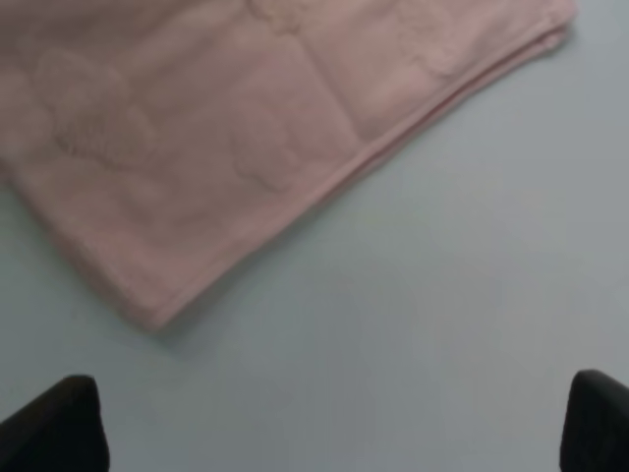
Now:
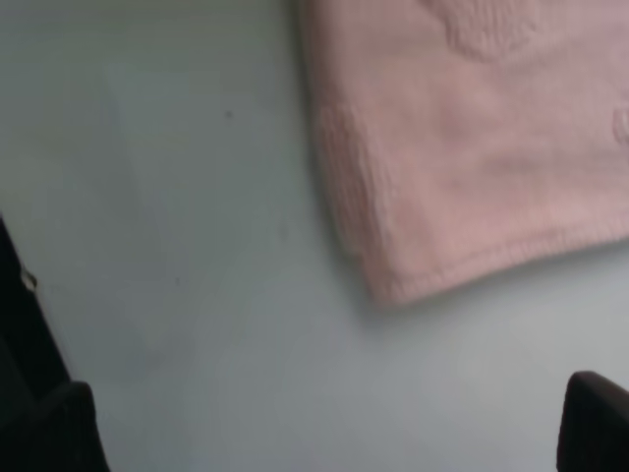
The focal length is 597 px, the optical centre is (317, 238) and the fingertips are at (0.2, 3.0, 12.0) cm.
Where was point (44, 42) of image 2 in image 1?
out of view
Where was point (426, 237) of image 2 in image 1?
[154, 280]
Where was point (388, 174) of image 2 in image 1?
[107, 254]
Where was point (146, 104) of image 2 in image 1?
out of view
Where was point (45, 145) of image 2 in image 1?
out of view
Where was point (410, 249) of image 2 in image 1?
[145, 291]
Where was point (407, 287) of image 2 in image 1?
[158, 315]
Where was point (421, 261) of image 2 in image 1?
[158, 295]
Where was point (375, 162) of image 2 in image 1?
[94, 251]
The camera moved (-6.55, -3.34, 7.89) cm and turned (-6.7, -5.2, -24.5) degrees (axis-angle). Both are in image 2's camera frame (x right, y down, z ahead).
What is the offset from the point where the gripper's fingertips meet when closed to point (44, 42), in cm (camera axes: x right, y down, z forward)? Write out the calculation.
In image 1: out of view, so can't triangulate
Depth ≈ 15.0 cm
Right of the camera = (x - centre x) × depth / focal length = (44 - 317) × 15.0 / 597 = -6.9 cm
Down from the camera = (y - centre y) × depth / focal length = (42 - 238) × 15.0 / 597 = -4.9 cm
Offset = (right, down, depth) - fingertips = (-6.9, -4.9, 15.0) - (0.2, 3.0, 12.0) = (-7.1, -7.9, 3.0) cm
Is that point where the fingertips would close? no
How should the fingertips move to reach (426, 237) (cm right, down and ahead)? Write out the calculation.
In image 1: (154, 280)
Lens distortion: small
With the camera's turn undone = (154, 280) rotated by (6.7, 5.2, 24.5) degrees = (221, 153)
Disparity in x = 221 - 426 = -205 px
Pixels from centre = 221 - 317 = -96 px
Depth = (focal length × move right - pixels from centre × move ahead) / disparity = (597 × (-6.55) - (-96) × 7.89) / (-205) = (-3910.35 - (-757.44)) / (-205) = -3152.91 / (-205) = 15.4 cm
Right of the camera = (x - centre x) × depth / focal length = (426 - 317) × 15.4 / 597 = 2.8 cm
Down from the camera = (y - centre y) × depth / focal length = (237 - 238) × 15.4 / 597 = 0.0 cm
Offset = (right, down, depth) - fingertips = (2.8, 0.0, 15.4) - (0.2, 3.0, 12.0) = (2.6, -3.0, 3.4) cm
Is that point where the fingertips would close? no
